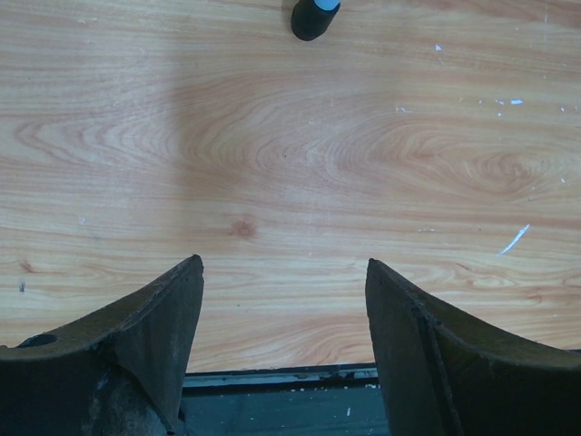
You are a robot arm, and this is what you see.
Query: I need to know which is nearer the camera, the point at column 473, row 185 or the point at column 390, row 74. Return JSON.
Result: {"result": "point at column 390, row 74"}
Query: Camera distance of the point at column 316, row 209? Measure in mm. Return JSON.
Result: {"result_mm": 258}
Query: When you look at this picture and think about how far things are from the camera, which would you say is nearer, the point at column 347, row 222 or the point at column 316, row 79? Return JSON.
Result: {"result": "point at column 316, row 79"}
